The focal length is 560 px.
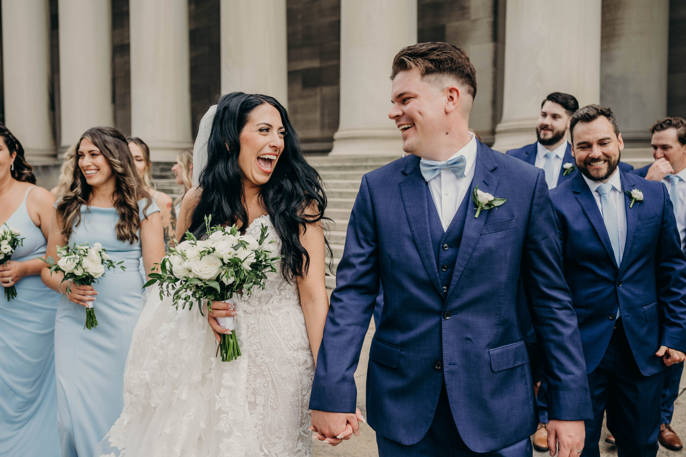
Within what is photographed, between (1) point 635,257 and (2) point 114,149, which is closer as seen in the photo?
(1) point 635,257

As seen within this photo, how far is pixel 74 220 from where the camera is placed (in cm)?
407

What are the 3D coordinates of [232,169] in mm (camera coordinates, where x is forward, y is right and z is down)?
(3020, -601, -322)

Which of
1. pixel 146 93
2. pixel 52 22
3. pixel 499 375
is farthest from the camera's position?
pixel 52 22

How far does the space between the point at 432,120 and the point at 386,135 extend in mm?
9507

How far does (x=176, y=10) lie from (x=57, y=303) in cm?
1218

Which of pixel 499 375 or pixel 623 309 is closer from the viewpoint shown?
pixel 499 375

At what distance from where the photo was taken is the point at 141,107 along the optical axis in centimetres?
1499

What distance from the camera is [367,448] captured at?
4.28m

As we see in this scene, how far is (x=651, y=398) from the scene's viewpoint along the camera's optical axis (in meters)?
3.30

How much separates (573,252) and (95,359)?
3292mm

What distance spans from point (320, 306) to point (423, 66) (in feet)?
4.26

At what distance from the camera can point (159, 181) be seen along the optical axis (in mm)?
14320

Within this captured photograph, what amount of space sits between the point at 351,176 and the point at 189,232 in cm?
894

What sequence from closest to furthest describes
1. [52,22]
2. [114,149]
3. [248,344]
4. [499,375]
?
[499,375] < [248,344] < [114,149] < [52,22]

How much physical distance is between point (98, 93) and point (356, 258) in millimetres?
16302

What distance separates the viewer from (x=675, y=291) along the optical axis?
11.1 ft

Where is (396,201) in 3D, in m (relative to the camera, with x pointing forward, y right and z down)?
(2.51, 0.24, -0.12)

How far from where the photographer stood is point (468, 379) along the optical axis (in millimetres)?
2346

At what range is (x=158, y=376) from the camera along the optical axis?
2889 millimetres

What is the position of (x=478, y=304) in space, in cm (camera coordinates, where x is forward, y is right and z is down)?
(236, 57, 32)

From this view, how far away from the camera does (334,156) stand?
40.4 ft

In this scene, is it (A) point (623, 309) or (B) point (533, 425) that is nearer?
(B) point (533, 425)
